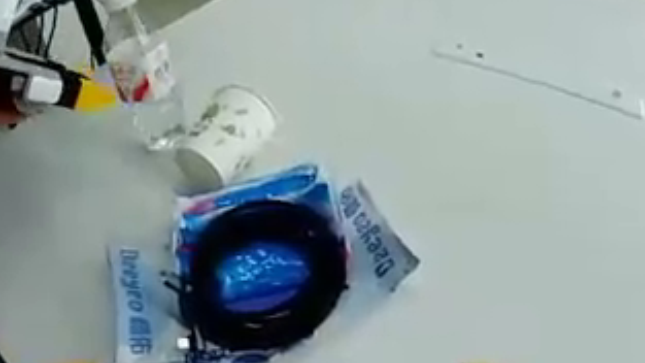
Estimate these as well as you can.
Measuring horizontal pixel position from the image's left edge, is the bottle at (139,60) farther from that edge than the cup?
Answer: No.
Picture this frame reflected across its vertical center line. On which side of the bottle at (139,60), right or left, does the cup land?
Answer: Left.
